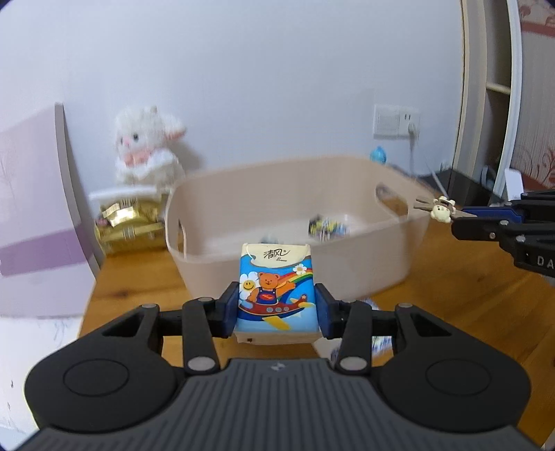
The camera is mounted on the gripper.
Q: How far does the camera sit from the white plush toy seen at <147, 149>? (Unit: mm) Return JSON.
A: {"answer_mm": 434}
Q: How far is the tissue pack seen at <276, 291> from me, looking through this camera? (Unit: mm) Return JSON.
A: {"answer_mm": 139}
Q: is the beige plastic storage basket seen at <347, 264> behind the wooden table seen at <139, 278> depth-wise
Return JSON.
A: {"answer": false}
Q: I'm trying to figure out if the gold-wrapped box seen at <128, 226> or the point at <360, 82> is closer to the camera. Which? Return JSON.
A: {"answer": "gold-wrapped box seen at <128, 226>"}
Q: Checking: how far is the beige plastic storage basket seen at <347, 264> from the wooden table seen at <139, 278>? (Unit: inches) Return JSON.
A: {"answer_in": 11.8}
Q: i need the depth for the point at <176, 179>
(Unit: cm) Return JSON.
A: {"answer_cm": 48.9}
